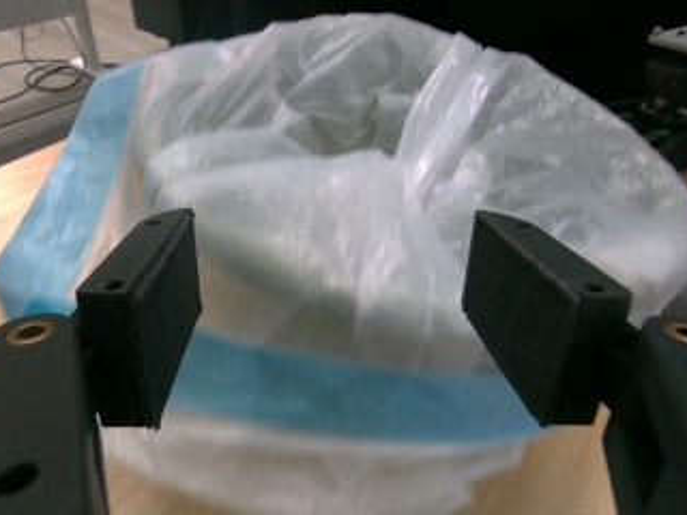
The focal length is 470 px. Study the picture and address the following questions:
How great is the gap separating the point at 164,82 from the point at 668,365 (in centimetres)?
18.8

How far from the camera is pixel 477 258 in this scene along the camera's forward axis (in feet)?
0.356

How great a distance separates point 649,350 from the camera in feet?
0.232

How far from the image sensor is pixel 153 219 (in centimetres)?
9.7

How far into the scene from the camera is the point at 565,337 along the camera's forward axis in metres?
0.079

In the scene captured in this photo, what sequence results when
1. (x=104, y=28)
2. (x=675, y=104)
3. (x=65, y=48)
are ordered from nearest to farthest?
(x=675, y=104)
(x=65, y=48)
(x=104, y=28)

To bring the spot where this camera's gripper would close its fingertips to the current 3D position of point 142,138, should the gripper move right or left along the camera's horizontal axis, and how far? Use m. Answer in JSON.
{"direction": "left", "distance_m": 0.072}

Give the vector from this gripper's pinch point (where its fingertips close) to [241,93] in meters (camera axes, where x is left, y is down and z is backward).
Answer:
(0.042, -0.069, -0.097)

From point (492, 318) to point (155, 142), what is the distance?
0.442ft

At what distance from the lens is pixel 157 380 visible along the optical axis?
7.9 cm

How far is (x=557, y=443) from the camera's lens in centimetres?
32.1

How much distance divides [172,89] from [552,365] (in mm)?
172

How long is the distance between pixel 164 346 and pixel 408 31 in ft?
0.746

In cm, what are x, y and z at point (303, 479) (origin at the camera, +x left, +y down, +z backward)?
(2.3, 12.7, -26.4)

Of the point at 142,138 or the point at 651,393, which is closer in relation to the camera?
the point at 651,393

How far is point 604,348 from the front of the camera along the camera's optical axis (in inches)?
3.11

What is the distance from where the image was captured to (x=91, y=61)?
187.0 centimetres

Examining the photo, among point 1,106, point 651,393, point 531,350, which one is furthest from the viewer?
point 1,106

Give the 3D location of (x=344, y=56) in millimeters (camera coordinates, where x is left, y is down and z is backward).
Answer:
(0, -103, -240)

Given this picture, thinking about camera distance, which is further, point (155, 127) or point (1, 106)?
point (1, 106)

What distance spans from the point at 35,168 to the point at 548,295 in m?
0.522

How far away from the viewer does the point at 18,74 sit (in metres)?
1.841

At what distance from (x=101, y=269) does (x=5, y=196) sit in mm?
449

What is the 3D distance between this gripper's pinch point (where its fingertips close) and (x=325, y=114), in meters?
0.149

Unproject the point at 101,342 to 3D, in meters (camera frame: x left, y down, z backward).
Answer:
(0.038, 0.013, -0.071)

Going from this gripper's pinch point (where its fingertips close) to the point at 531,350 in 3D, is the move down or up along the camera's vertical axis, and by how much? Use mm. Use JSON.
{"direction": "down", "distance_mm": 22}

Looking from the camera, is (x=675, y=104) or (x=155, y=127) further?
(x=675, y=104)
